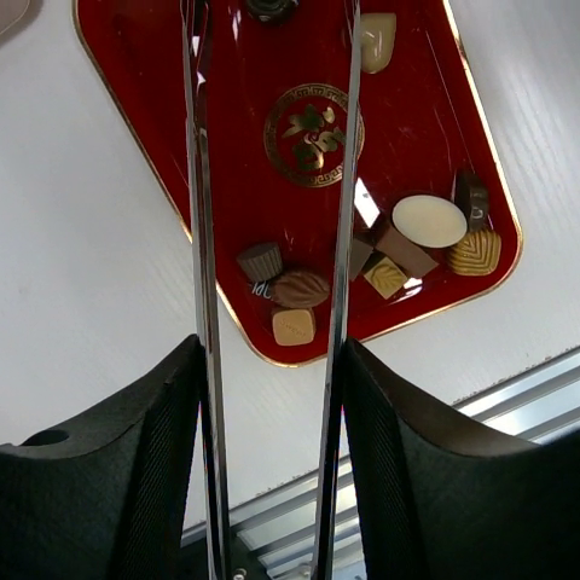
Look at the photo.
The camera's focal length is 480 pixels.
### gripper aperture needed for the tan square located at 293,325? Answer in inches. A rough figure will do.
~1 in

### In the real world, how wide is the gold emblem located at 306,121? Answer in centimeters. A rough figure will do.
~4 cm

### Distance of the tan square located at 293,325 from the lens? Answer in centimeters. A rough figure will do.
~29 cm

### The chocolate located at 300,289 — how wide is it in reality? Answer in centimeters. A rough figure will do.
~2 cm

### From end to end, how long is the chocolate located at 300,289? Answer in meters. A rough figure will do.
~0.03 m

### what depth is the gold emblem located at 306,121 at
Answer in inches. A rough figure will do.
~10 in

